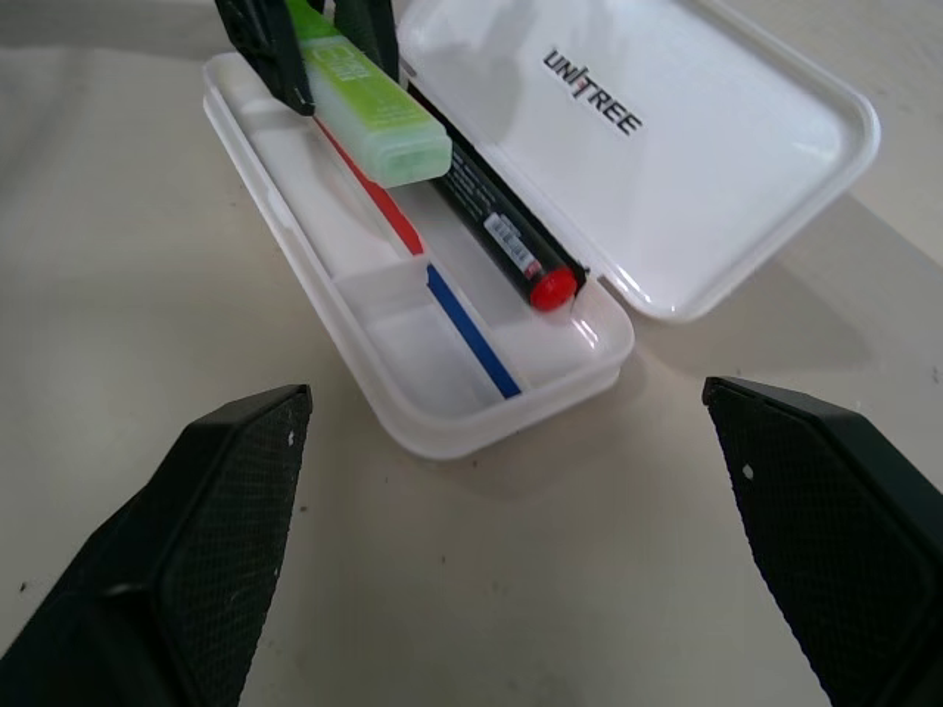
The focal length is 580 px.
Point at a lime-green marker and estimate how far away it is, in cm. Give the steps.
Position in the image: (388, 133)
Edge pixels: (327, 127), (380, 70)
Span in the image = sqrt((380 - 327)^2 + (127 - 70)^2) = 78 px
Physical span: about 2.6 cm
Distance = focal length * physical span / span in the image = 580 * 2.6 / 78 = 19.3 cm
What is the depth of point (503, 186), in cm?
21.4
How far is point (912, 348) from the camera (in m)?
0.23
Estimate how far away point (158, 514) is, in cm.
6.0
